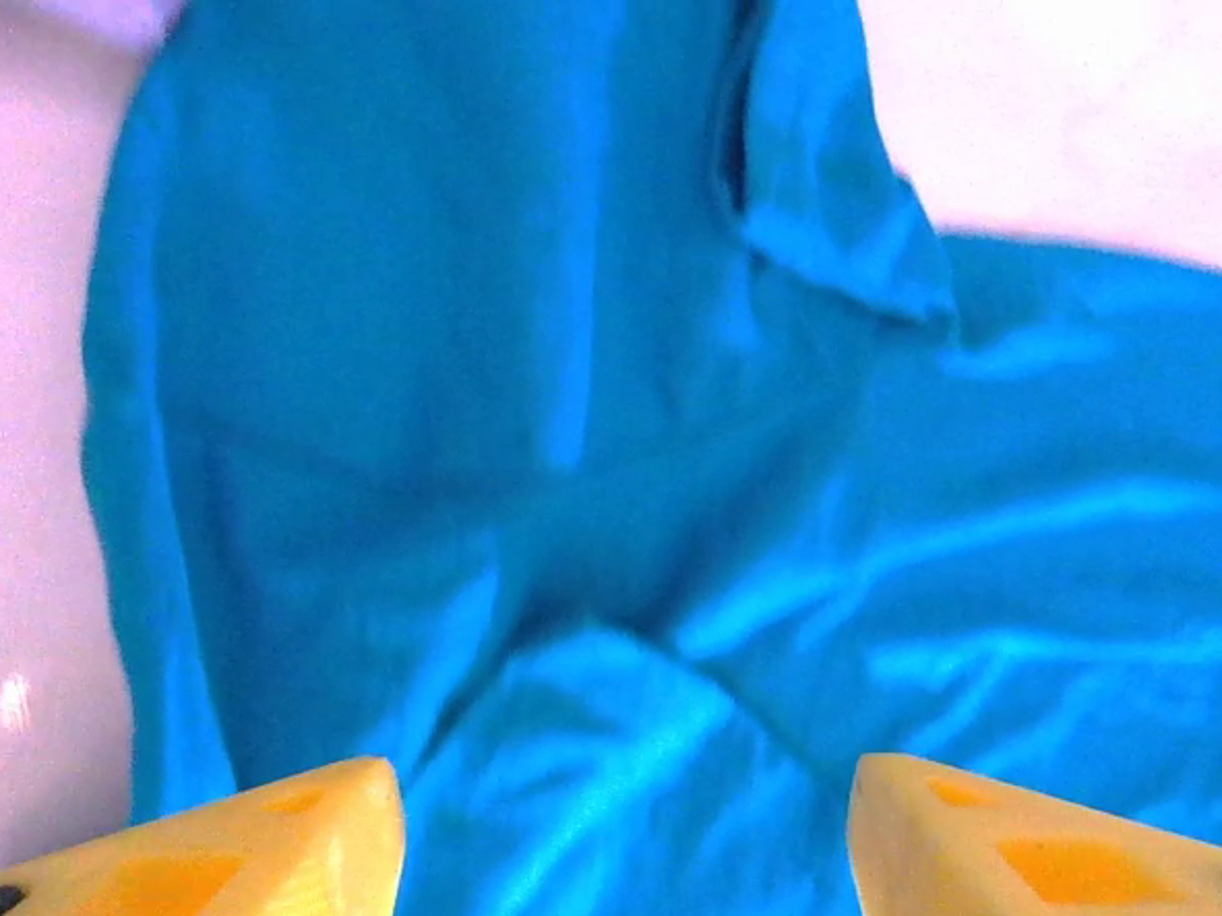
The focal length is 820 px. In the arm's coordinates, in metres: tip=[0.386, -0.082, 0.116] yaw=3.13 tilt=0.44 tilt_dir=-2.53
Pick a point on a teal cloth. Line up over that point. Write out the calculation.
Teal cloth: at (571, 445)
Going straight down, the gripper lands at: (484, 595)
Offset right in the image ≈ 0.022 m
Offset up in the image ≈ 0.029 m
Image right, in the arm's axes = (cos(yaw), sin(yaw)) = (cos(3.13), sin(3.13)) = (-1.000, 0.012)
Image up, in the arm's axes = (-sin(yaw), cos(yaw)) = (-0.012, -1.000)
Move = offset right * image right + offset up * image up = 0.022 * (-1.000, 0.012) + 0.029 * (-0.012, -1.000) = (-0.022, -0.029) m
New position = tip + move = (0.386, -0.082) + (-0.022, -0.029) = (0.364, -0.111) m
Length of the move = sqrt((-0.022)^2 + (-0.029)^2) = 0.036 m
Lined up before moving (within 0.02 m)? 0.036 >= 0.02, so no
